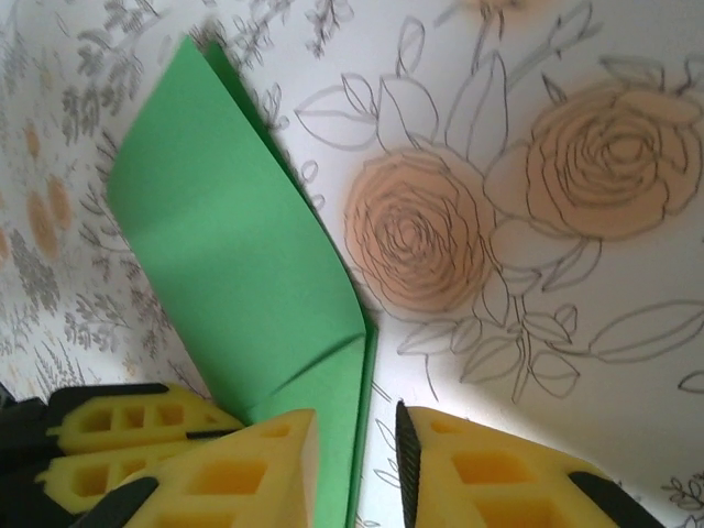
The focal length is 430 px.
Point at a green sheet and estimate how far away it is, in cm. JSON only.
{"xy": [243, 266], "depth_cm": 14.0}
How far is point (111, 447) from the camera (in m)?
0.14
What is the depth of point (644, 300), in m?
0.07
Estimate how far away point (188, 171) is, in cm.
14.4
